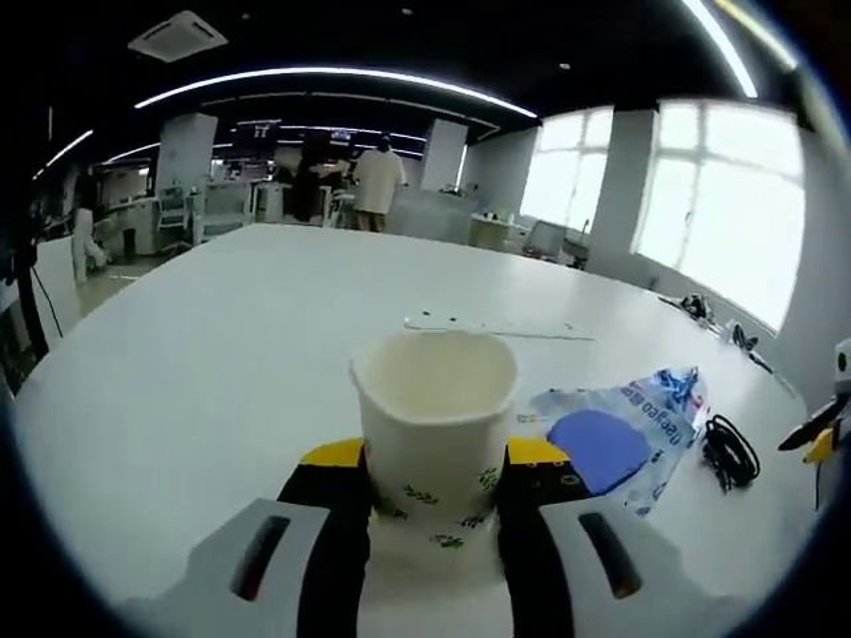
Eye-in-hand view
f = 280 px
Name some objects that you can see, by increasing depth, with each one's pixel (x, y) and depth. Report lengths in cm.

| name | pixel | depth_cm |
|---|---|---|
| blue white plastic bag | [626, 443] | 16.7 |
| office chair | [342, 201] | 262.2 |
| office chair | [544, 241] | 279.0 |

